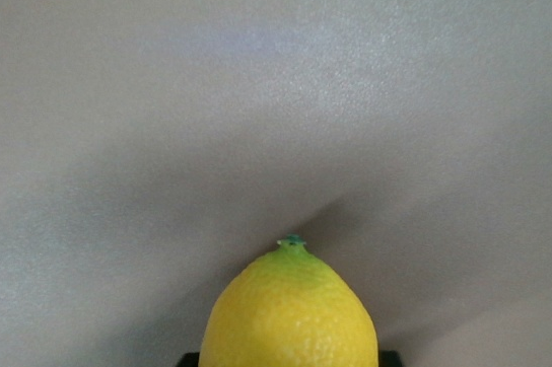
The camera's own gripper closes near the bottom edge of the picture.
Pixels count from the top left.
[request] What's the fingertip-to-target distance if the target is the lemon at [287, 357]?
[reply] 5.4 centimeters.
